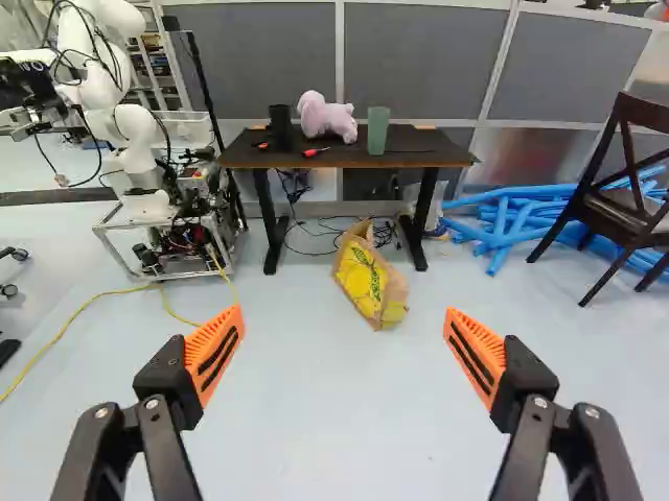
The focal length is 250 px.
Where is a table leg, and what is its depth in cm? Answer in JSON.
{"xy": [414, 230], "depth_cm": 151.3}
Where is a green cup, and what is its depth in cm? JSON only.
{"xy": [377, 114], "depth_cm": 95.4}
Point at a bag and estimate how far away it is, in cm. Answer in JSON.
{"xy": [370, 282], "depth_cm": 116.1}
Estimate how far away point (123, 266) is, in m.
1.212
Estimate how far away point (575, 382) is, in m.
0.991
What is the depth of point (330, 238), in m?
1.707
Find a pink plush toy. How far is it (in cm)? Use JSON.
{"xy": [321, 117], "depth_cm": 111.3}
